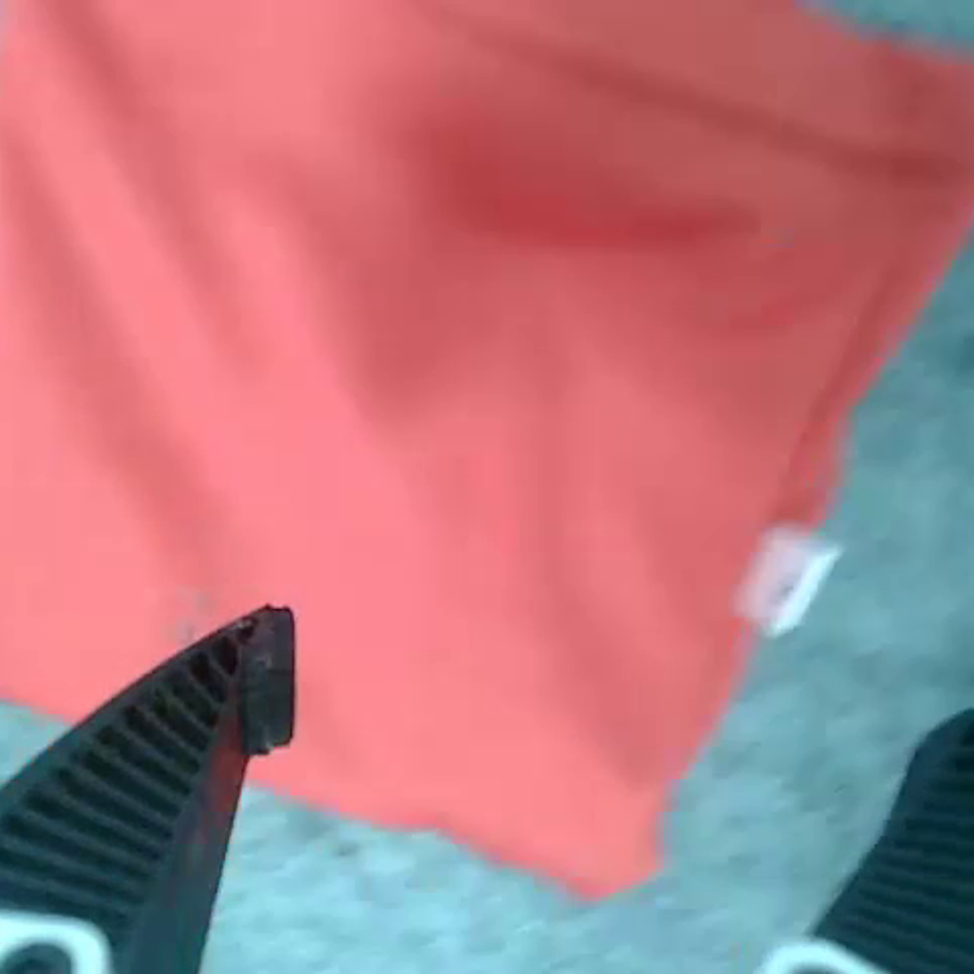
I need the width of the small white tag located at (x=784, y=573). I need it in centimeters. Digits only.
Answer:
1.4
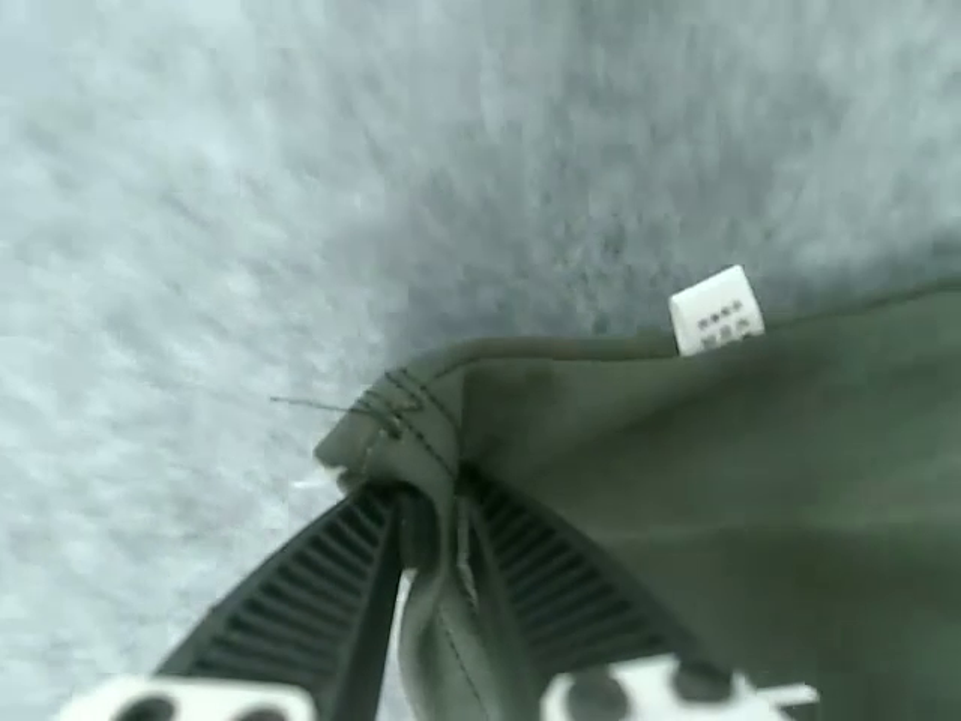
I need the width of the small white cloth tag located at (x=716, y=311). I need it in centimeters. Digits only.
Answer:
1.7
